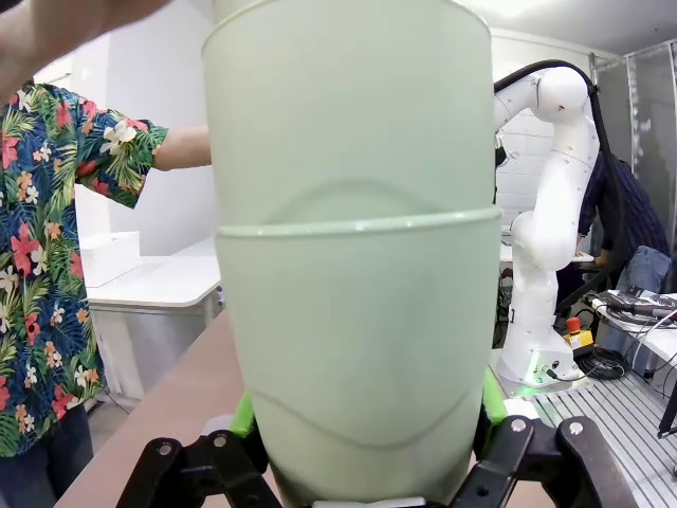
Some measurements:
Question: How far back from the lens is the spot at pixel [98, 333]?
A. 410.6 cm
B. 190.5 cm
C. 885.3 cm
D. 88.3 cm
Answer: B

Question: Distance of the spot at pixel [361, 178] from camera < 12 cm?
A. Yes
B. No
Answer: A

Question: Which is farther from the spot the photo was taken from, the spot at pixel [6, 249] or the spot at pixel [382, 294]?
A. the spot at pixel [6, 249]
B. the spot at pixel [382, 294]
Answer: A

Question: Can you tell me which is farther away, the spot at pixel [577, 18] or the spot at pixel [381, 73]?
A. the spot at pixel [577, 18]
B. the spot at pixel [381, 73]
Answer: A

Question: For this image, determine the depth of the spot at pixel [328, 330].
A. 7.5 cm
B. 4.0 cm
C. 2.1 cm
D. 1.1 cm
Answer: A

